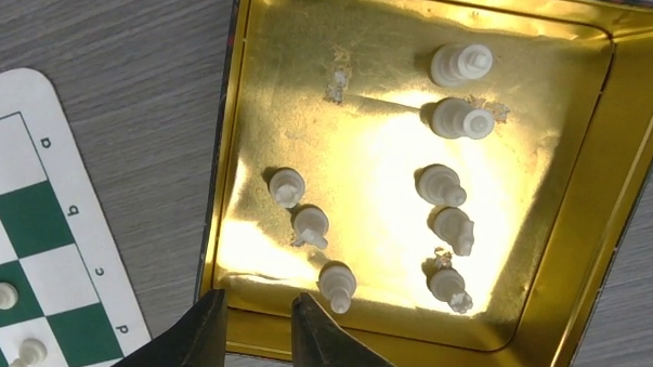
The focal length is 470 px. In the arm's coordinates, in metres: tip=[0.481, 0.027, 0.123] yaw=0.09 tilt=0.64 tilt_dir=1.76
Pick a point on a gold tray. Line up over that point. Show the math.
Gold tray: at (582, 88)
Where the gripper would land: (272, 233)
Error right in the image ≈ 0.145 m
Error up in the image ≈ 0.073 m
Image right, in the arm's axes = (cos(yaw), sin(yaw)) = (cos(0.09), sin(0.09)) = (0.996, 0.090)
Image up, in the arm's axes = (-sin(yaw), cos(yaw)) = (-0.090, 0.996)
Move = error right * image right + error up * image up = 0.145 * (0.996, 0.090) + 0.073 * (-0.090, 0.996) = (0.138, 0.086) m
Goal = tip + move = (0.481, 0.027) + (0.138, 0.086) = (0.619, 0.113) m
Length of the move = sqrt(0.138^2 + 0.086^2) = 0.163 m
Lined up before the move (within 0.02 m)? 0.163 >= 0.02, so no
